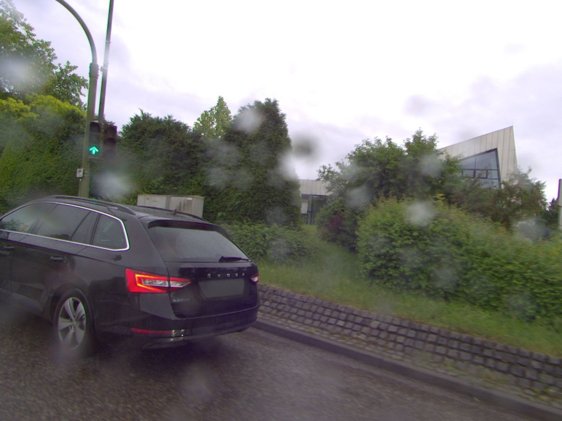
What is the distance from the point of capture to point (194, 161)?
445 inches

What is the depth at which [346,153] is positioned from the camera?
49.3 feet

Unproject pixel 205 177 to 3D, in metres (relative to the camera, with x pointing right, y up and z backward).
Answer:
(-2.06, 0.86, -10.89)

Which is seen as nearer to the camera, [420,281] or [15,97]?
[420,281]

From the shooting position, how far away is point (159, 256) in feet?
11.2

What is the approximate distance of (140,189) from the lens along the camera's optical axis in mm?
11476

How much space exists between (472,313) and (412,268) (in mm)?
1417

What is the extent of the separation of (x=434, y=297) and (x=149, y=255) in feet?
17.0

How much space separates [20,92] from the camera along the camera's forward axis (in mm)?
36267

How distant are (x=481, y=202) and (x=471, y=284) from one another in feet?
13.8

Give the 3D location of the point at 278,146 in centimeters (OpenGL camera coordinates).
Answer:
(-4, 161, -1028)

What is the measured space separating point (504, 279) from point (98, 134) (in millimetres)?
9408

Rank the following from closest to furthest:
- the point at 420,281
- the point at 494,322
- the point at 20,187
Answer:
1. the point at 494,322
2. the point at 420,281
3. the point at 20,187

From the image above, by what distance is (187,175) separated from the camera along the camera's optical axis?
11332mm

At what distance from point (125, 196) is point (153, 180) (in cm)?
117

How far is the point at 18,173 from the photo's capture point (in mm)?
14006

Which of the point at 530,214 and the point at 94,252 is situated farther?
the point at 530,214

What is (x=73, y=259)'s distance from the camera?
401 centimetres

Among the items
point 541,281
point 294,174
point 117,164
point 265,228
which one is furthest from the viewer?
point 117,164

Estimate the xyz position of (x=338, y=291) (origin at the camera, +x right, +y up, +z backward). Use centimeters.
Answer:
(96, -129, -628)

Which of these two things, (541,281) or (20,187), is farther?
(20,187)

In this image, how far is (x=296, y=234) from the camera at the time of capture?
9825 mm

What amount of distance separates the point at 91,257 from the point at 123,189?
876 cm
